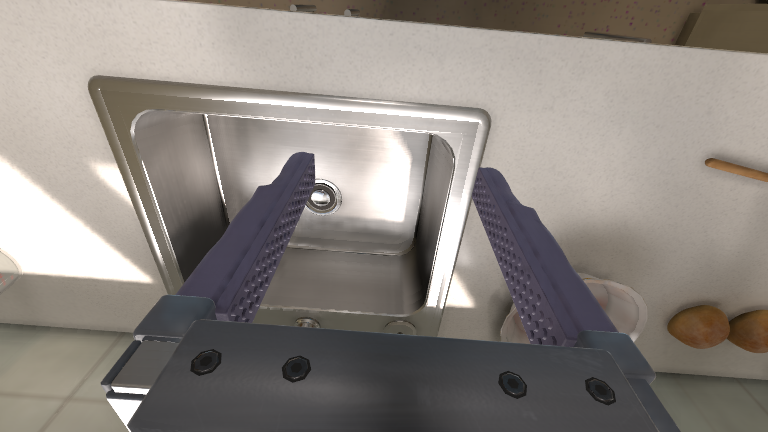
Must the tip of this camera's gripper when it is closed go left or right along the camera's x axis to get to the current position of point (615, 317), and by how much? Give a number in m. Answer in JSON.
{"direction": "right", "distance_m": 0.404}

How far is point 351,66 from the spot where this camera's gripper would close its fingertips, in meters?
0.30

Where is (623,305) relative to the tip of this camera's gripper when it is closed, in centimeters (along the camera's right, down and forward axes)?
(40.0, 17.2, 38.8)

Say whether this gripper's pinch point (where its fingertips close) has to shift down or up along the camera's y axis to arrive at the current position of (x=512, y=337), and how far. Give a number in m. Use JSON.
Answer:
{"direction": "down", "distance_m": 0.244}

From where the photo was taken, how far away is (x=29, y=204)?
0.54m

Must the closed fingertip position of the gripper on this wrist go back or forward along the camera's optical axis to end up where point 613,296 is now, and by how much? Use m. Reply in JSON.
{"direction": "forward", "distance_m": 0.397}

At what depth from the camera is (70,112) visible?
17.82 inches

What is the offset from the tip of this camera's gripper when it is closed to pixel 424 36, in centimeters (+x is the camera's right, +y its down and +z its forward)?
(4.2, -19.3, 22.3)

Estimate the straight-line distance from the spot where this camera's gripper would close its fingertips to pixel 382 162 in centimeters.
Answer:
50.2

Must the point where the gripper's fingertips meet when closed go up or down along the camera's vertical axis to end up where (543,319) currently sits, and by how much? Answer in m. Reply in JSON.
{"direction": "down", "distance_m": 0.049}

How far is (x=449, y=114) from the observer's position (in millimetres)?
435

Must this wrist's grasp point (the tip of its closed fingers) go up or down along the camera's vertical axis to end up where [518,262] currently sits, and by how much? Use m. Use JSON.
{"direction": "down", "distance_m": 0.036}

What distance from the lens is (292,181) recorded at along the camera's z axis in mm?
135

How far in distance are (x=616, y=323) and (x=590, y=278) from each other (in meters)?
0.16

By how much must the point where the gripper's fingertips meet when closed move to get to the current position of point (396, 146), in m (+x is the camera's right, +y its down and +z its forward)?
(0.019, -0.115, 0.475)

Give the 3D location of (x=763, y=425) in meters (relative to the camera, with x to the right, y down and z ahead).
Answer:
(0.745, 0.411, 0.644)

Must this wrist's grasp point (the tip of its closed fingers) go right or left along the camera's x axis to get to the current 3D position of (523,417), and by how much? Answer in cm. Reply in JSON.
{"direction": "right", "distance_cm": 1.6}

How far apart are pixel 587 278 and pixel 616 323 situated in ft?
0.54

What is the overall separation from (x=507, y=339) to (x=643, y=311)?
0.22 metres

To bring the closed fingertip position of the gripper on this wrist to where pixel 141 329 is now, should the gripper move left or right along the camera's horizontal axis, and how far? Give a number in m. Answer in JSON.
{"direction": "left", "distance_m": 0.056}
